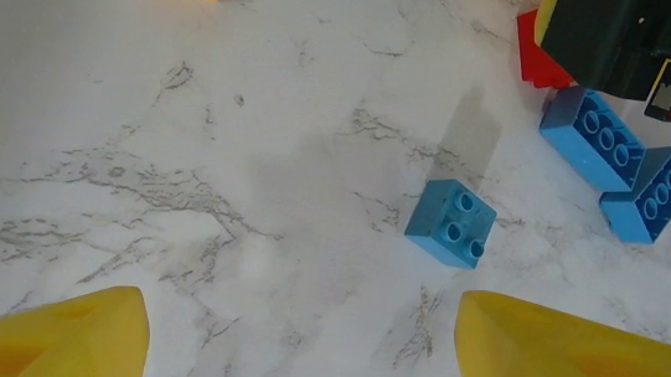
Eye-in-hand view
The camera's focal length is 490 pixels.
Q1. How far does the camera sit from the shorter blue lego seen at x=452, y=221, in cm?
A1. 22.4 cm, roughly.

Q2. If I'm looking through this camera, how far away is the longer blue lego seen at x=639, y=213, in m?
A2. Looks like 0.282 m.

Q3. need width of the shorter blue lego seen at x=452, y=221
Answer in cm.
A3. 3.7 cm, roughly.

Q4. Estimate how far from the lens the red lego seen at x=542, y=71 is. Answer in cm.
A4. Its depth is about 27.1 cm.

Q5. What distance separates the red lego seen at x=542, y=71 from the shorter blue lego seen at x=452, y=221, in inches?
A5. About 4.4 in, straight-line.

